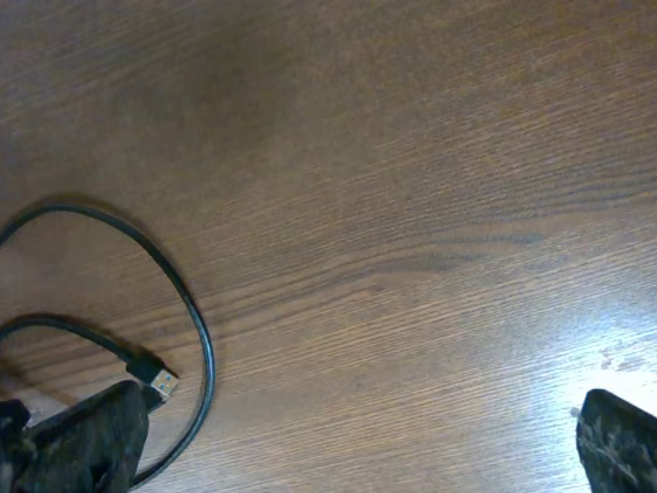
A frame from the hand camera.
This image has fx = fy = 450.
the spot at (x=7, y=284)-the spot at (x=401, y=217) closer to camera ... The spot at (x=401, y=217)
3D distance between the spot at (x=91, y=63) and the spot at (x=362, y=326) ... 23.9 centimetres
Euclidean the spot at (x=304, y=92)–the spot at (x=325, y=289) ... 12.0 centimetres
